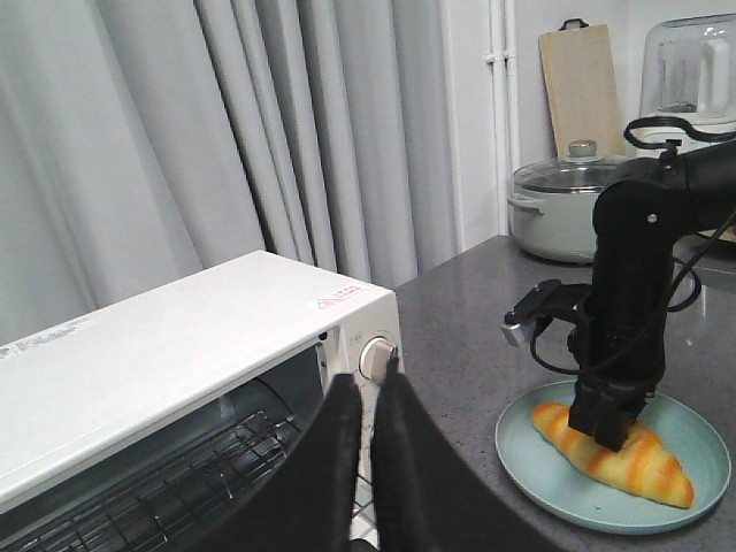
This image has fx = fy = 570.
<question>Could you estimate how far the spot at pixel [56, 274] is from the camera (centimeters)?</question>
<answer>61.9</answer>
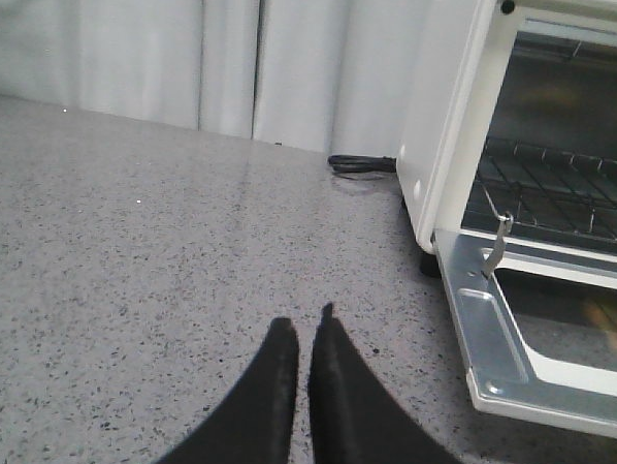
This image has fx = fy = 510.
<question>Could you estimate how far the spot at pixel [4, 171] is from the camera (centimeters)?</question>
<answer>45.1</answer>
